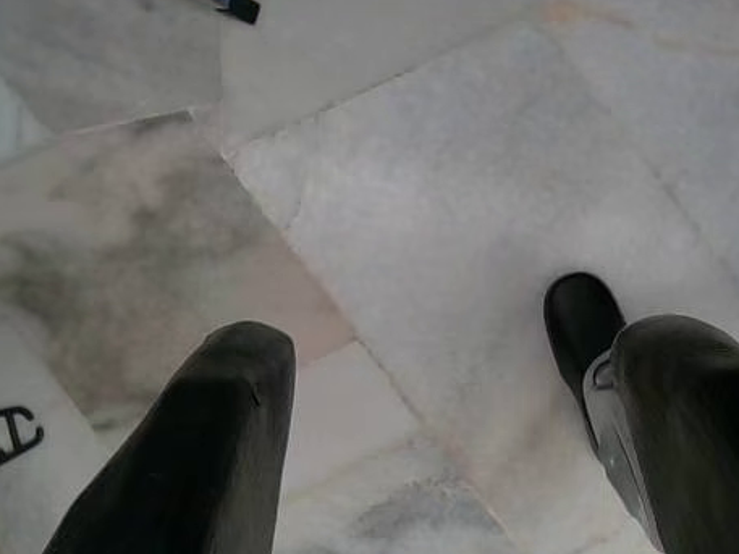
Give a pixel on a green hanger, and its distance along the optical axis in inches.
green hanger not found
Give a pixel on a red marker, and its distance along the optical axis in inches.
not visible
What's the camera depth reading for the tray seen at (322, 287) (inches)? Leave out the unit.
no tray in view
